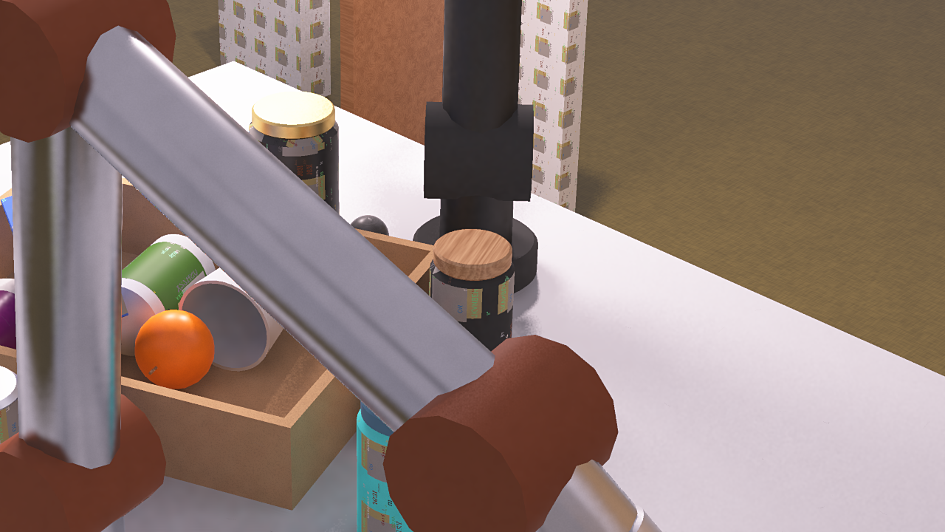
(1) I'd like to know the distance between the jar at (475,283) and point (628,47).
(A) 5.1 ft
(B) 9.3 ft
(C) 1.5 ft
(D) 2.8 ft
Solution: (B)
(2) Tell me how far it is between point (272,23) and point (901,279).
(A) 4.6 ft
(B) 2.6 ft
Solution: (A)
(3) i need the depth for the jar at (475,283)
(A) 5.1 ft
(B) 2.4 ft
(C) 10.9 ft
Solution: (A)
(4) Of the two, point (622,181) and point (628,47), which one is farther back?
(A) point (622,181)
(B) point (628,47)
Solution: (B)
